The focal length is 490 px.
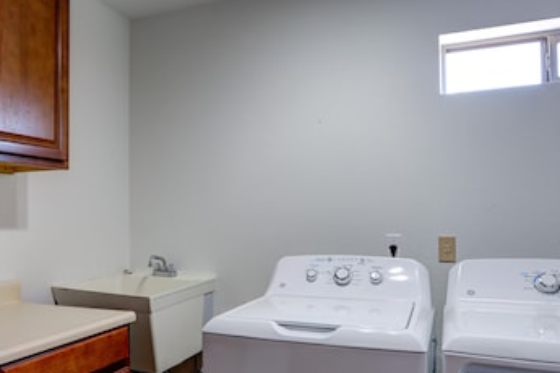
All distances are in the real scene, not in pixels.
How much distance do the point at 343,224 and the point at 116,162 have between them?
1.30 m

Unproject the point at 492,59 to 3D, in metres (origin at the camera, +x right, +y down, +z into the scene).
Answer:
(0.92, -0.55, 2.23)

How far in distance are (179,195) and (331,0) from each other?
125 cm

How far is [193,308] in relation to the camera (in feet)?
7.78

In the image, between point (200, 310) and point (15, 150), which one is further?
point (200, 310)

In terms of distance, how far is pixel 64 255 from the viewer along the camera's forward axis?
2296 millimetres

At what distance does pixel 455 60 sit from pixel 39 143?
180 cm

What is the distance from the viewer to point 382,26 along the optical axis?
7.50 ft

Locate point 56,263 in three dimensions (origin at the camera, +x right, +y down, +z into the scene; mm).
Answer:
(-1065, 367, 2247)

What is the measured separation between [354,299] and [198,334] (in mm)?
972

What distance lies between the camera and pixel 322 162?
236cm

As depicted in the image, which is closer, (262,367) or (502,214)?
(262,367)

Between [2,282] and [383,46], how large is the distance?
6.35 ft

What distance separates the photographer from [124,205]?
272 centimetres

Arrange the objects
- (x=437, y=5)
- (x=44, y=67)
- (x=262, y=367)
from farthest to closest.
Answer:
(x=437, y=5), (x=44, y=67), (x=262, y=367)

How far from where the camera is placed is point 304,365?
140 cm

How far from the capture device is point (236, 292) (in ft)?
8.20

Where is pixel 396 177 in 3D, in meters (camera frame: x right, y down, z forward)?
(0.51, -0.04, 2.22)

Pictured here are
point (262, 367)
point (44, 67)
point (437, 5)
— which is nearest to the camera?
point (262, 367)

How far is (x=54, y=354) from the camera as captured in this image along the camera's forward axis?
4.67 feet

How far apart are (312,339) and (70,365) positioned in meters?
0.77

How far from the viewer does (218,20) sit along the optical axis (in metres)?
2.61

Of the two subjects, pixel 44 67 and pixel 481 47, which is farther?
pixel 481 47
